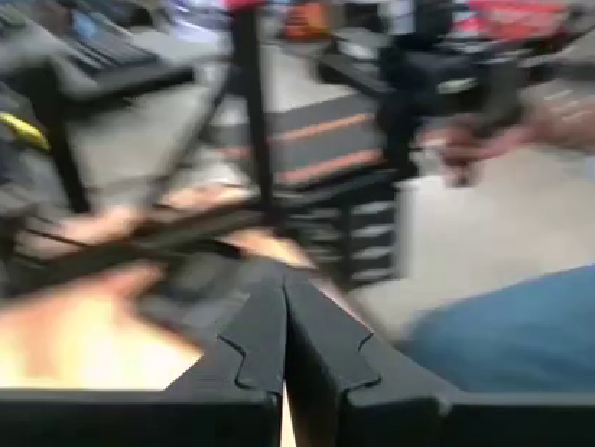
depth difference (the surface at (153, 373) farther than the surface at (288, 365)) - 40 cm.
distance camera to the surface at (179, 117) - 346 cm.
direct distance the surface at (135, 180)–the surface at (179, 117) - 102 cm.
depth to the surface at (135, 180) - 260 cm.
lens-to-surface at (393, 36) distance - 72 cm.
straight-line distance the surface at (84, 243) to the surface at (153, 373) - 29 cm.
